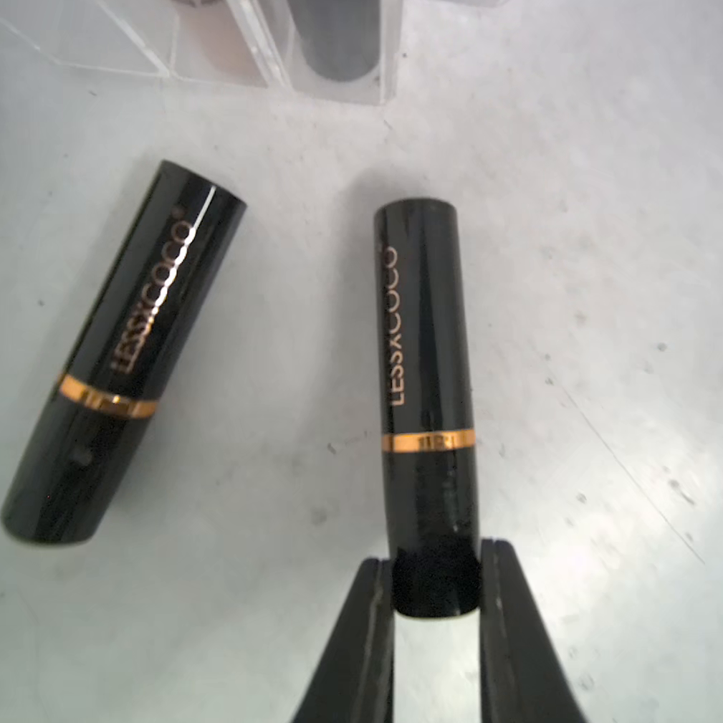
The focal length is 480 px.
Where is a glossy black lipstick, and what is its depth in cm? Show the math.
Pixel: (424, 357)
Edge pixels: (381, 410), (471, 405)
Apparent span = √((471 − 381)² + (410 − 405)²) = 90 px
Physical span ≈ 1.8 cm
Depth = focal length × physical span ÷ apparent span = 480 × 1.8 ÷ 90 = 9.6 cm
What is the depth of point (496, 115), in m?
0.123
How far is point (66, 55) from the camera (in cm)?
11.4
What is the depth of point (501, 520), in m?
0.122
